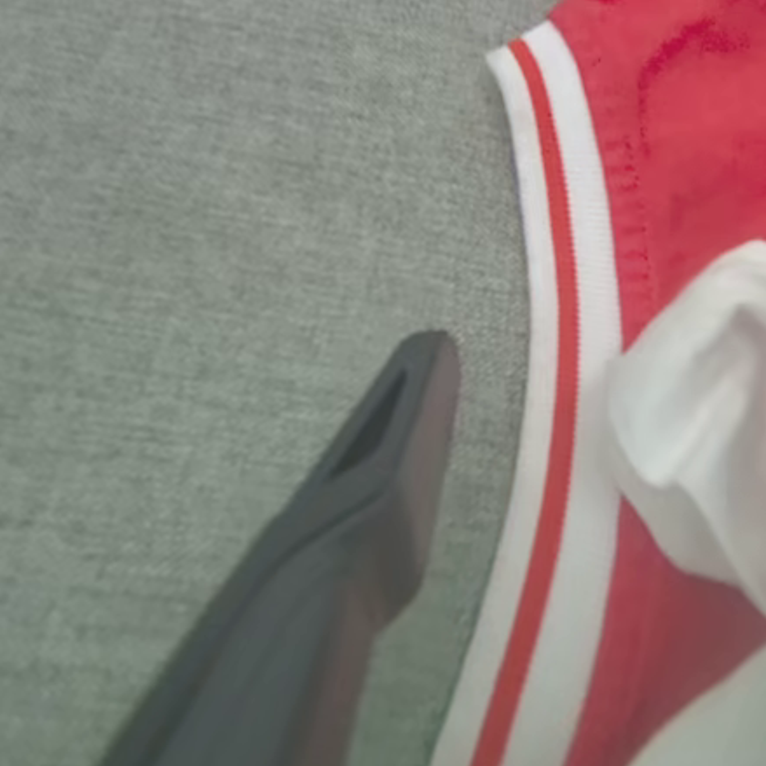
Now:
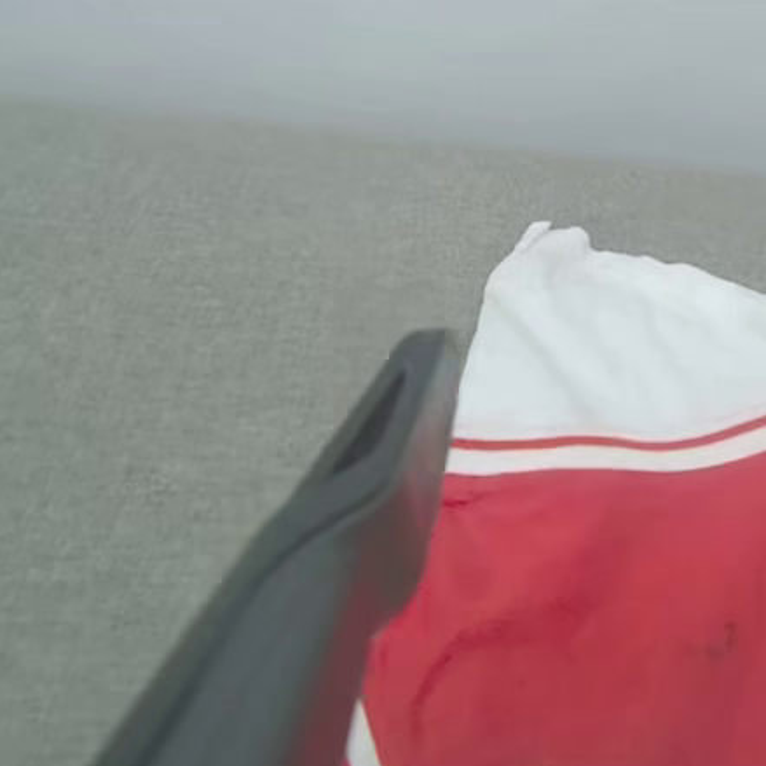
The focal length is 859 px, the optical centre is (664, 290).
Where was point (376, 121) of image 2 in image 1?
out of view
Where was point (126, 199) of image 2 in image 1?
out of view
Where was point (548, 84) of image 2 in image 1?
out of view
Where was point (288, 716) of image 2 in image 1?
on the gripper
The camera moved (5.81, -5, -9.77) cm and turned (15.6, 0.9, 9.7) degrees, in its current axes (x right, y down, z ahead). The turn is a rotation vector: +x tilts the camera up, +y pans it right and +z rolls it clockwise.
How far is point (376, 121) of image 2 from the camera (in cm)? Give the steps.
Match in image 1: out of view, so can't triangulate
Estimated depth ≈ 59.0 cm
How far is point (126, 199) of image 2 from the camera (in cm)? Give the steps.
Match in image 1: out of view, so can't triangulate
Estimated depth ≈ 34.8 cm
